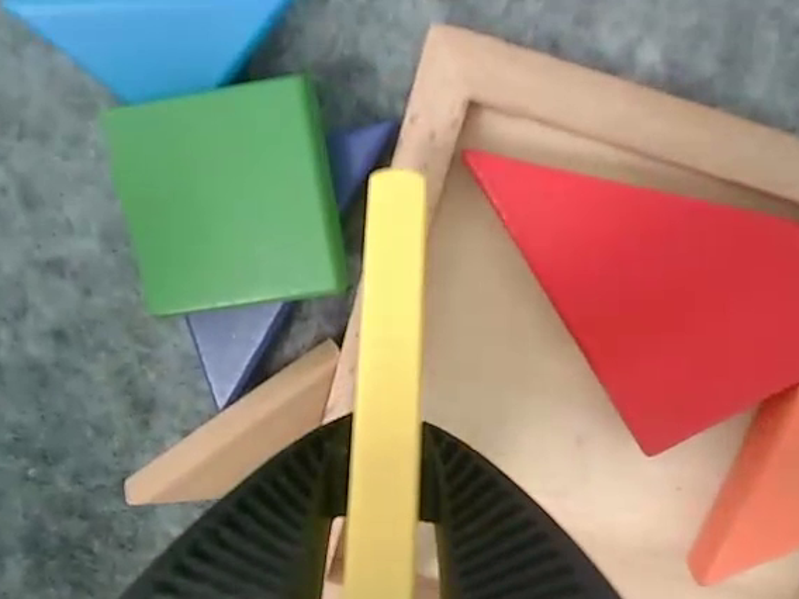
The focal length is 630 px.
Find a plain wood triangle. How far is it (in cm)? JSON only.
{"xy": [238, 443], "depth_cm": 12.4}
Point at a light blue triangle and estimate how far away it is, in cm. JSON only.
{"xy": [148, 35], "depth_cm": 10.5}
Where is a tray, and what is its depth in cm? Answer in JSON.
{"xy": [639, 120], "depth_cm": 10.7}
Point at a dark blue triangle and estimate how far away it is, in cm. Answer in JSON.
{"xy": [246, 352], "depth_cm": 12.3}
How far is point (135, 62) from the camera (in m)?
0.107
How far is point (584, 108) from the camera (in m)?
0.107
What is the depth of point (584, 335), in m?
0.118
